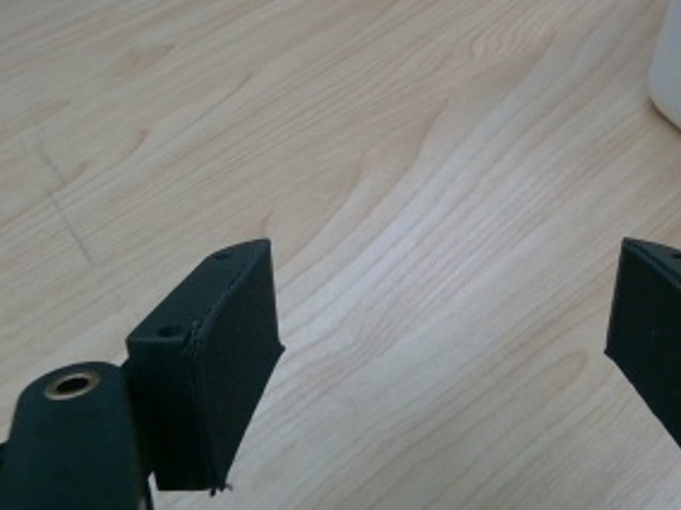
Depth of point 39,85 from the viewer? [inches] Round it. 13 in
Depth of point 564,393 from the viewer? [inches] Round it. 6 in
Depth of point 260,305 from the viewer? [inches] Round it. 4 in
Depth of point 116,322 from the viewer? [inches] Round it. 8 in
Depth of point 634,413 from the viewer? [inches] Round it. 6 in
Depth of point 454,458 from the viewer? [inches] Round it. 6 in
